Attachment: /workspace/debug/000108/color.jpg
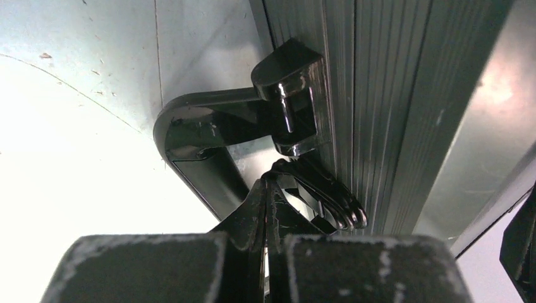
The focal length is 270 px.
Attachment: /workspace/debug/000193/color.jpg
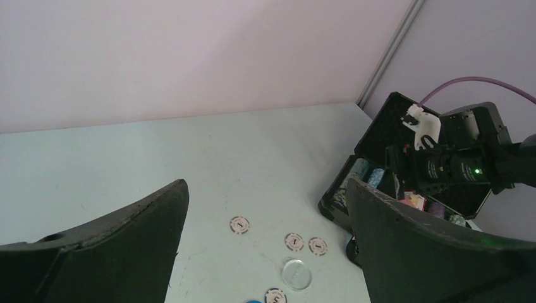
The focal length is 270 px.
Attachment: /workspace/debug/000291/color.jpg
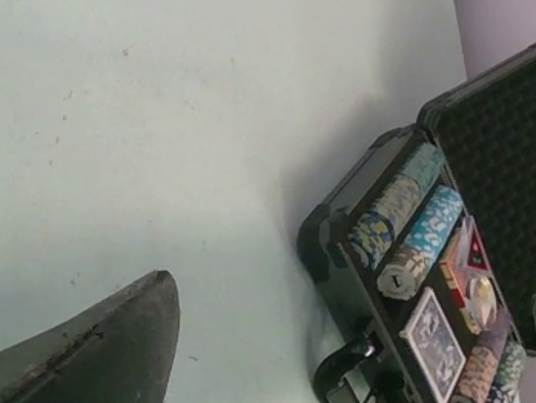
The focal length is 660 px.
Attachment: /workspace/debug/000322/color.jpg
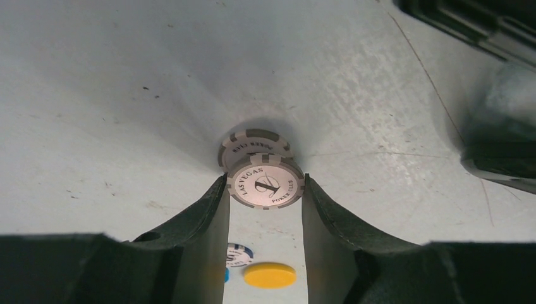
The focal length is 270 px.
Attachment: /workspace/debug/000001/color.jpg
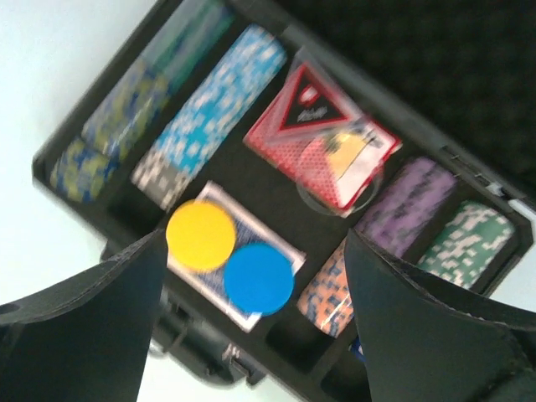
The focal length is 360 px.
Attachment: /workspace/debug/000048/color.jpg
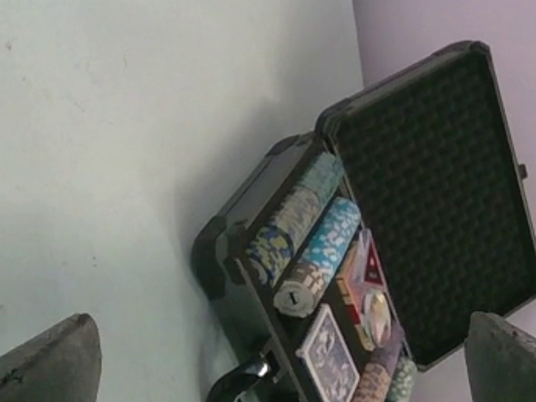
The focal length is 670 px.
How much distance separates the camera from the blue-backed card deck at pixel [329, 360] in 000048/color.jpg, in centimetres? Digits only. 59
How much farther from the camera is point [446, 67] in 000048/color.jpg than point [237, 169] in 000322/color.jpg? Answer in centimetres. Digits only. 57
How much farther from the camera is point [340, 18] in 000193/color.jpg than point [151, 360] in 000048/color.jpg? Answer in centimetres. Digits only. 26
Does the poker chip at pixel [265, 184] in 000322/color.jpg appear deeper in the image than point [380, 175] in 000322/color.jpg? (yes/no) no
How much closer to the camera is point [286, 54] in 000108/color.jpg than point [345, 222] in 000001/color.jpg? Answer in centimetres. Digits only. 18
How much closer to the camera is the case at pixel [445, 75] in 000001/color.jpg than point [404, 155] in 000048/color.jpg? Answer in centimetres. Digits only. 45
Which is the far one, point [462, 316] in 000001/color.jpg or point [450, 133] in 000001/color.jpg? point [450, 133] in 000001/color.jpg
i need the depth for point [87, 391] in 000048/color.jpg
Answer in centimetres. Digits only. 14
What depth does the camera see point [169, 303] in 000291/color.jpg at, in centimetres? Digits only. 15
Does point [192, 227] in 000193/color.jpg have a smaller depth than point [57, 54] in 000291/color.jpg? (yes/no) no
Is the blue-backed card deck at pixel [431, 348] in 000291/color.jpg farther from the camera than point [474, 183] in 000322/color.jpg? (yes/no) yes
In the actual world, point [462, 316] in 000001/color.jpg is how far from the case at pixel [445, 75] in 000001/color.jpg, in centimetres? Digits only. 23
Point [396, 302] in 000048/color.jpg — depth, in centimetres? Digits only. 75
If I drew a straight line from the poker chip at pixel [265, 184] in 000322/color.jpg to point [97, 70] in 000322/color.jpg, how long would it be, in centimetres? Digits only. 9
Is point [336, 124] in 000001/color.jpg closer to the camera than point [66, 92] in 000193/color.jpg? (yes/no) yes
